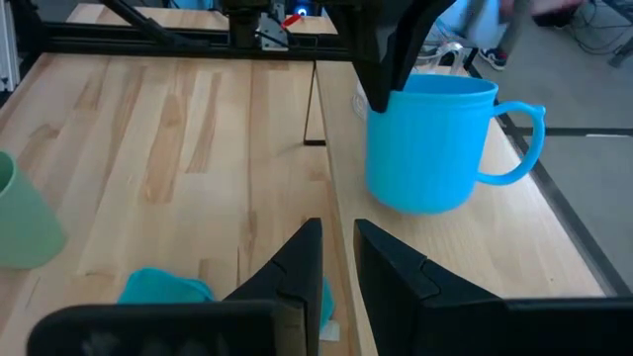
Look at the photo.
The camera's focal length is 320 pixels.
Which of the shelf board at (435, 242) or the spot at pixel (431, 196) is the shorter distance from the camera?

The spot at pixel (431, 196).

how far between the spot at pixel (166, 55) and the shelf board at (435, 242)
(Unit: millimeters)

Roughly 580 mm.

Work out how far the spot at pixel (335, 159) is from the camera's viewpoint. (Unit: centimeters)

Roughly 30.0 cm.

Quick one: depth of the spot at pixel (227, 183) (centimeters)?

Roughly 44.6 cm.

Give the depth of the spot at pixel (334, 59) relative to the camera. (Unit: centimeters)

Roughly 64.9 cm.

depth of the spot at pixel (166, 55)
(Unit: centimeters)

Roughly 60.0 cm.

